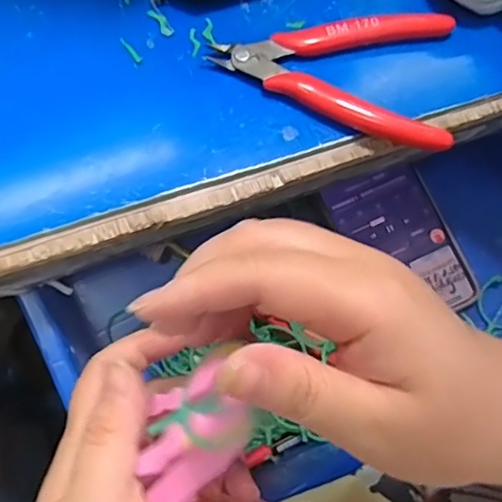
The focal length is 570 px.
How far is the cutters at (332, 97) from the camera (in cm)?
28.9
